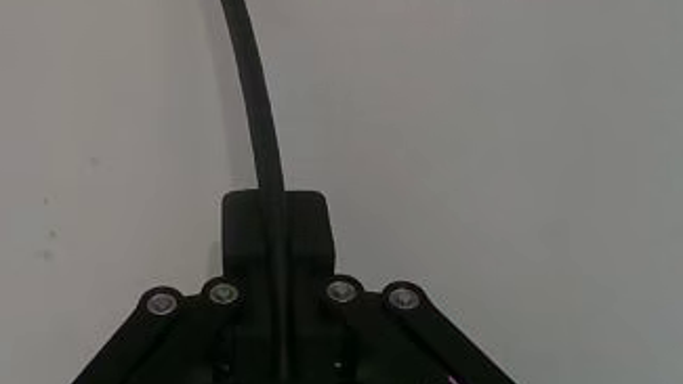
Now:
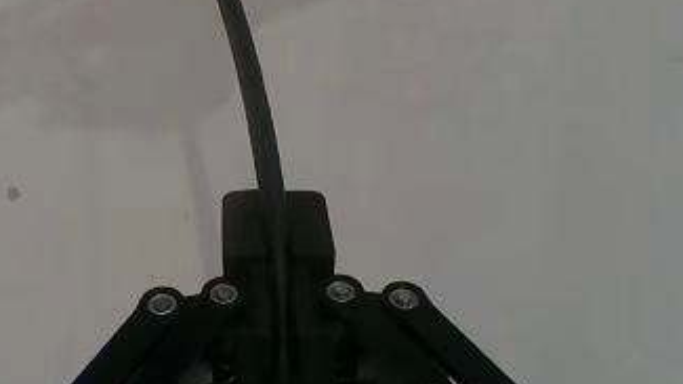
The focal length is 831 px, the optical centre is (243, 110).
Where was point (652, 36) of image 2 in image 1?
out of view
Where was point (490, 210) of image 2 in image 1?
[474, 160]
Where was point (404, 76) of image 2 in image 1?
out of view
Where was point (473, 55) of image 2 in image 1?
out of view
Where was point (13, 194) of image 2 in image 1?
out of view
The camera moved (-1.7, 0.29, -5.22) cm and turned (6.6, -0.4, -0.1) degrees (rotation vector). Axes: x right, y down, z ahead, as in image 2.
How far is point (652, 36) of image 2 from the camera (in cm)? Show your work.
Match in image 1: out of view, so can't triangulate
Depth by eye ≈ 22.3 cm
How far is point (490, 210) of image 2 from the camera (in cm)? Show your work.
Match in image 1: (474, 160)
Lens distortion: small
Corrected for the turn = (474, 160) rotated by (-6.6, 0.4, 0.1) degrees = (483, 258)
Disparity in y = 258 − 210 = 48 px
Pixels from centre = 258 − 110 = 148 px
Depth = (focal length × move down − pixels from centre × move ahead) / disparity = (831 × 0.29 − 148 × (-5.22)) / 48 = (240.99 − (-772.56)) / 48 = 1013.55 / 48 = 21.1 cm
